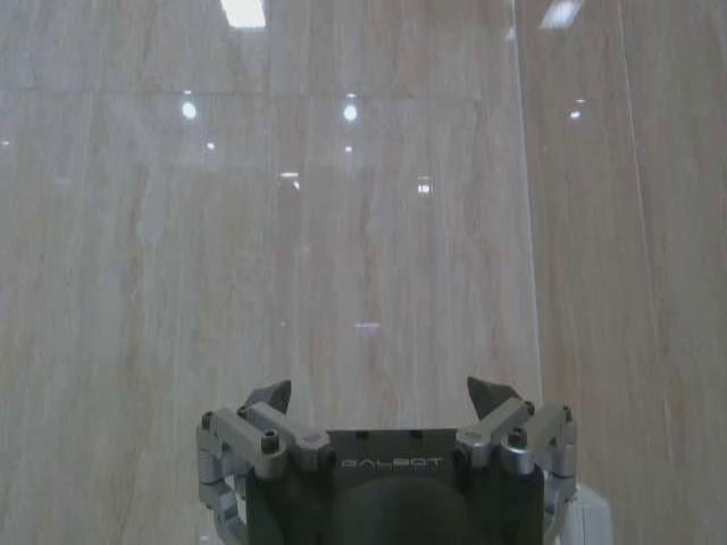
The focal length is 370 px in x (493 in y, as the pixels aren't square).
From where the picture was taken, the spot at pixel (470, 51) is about 71 cm away.
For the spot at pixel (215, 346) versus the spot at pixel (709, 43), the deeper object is the spot at pixel (215, 346).
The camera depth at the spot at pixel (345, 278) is 64 cm.
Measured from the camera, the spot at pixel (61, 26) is 67 cm away.
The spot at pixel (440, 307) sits 64 cm from the camera.
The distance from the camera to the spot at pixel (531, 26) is 68 cm.
